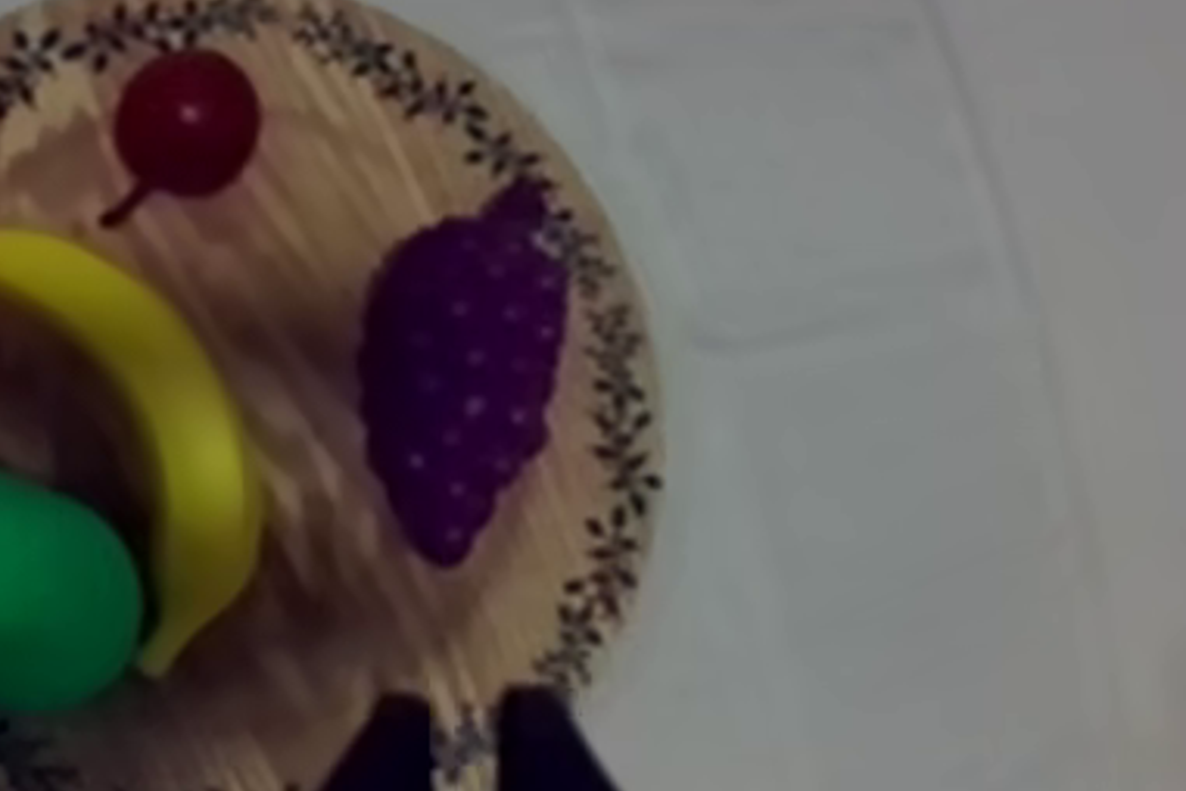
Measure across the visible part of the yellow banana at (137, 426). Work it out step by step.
Physical size: about 12.4 cm
Endpoints: (54, 238), (220, 611)
Apparent size = sqrt((220 - 54)^2 + (611 - 238)^2) = 408 px
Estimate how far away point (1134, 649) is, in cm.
52.7
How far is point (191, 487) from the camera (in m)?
0.35
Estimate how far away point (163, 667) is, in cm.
35.9
